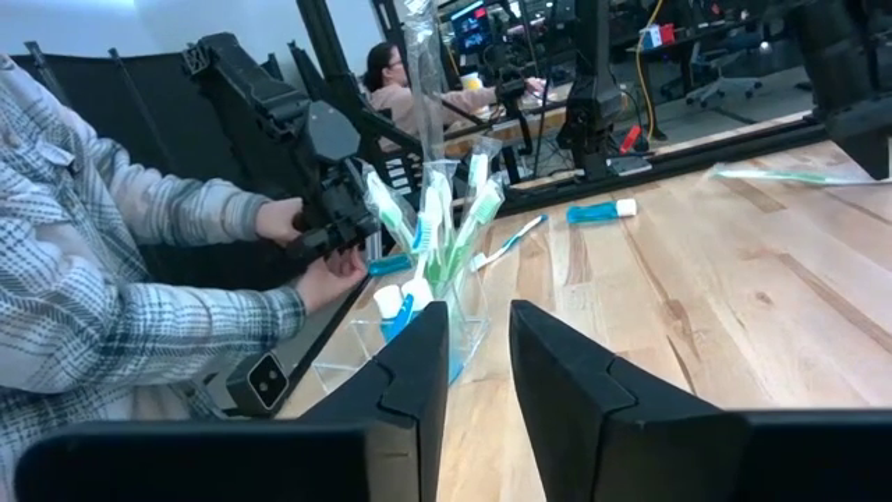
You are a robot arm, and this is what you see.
Robot, how far are your fingertips from the plaid sleeve near (159, 339)? Tell me briefly.

approx 36.8 centimetres

